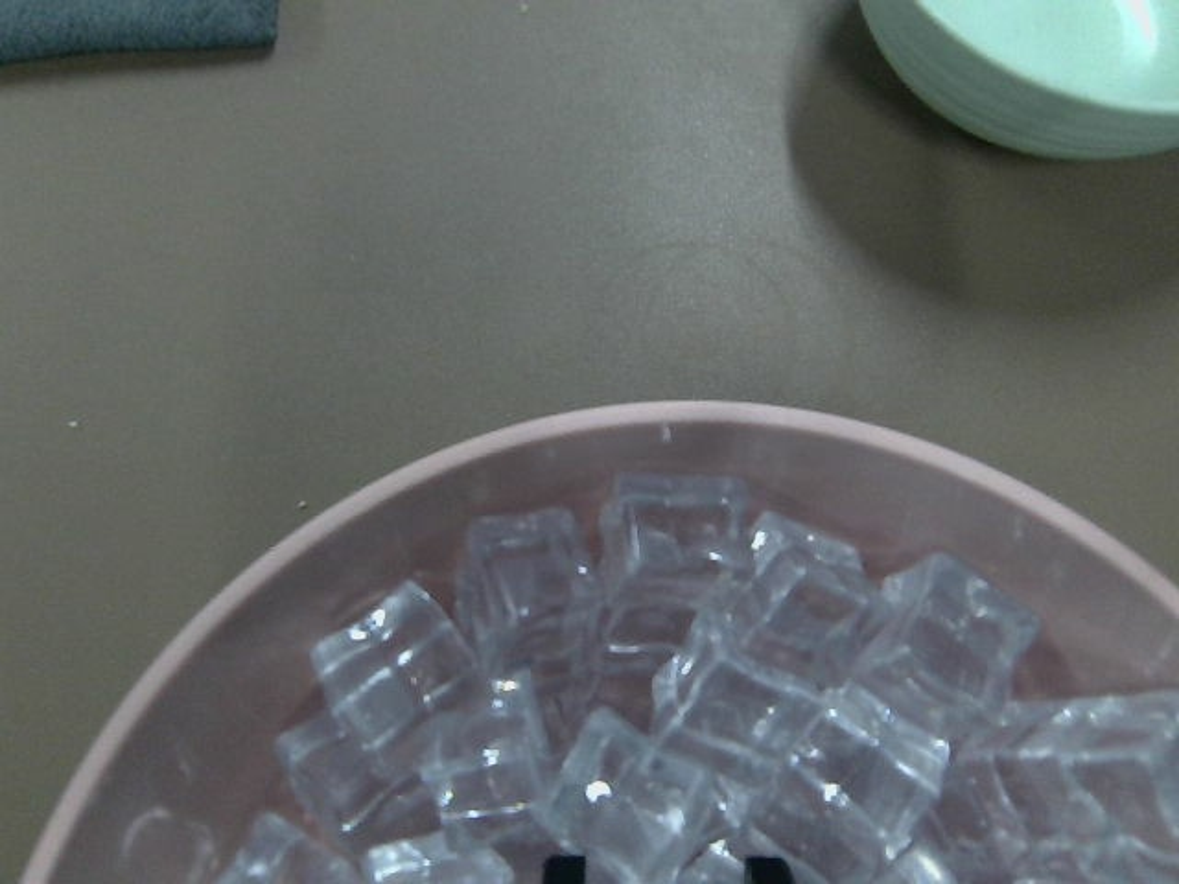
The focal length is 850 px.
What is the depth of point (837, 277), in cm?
24.0
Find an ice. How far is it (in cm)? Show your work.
Location: (940, 662)
Endpoints: (907, 717), (977, 577)
Size in pixels = sqrt((977 - 907)^2 + (717 - 577)^2) = 157 px
Actual size ≈ 2.8 cm
Distance = focal length * actual size / size in pixels = 850 * 2.8 / 157 = 15.2 cm
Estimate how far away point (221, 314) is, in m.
0.243
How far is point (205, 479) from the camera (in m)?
0.232
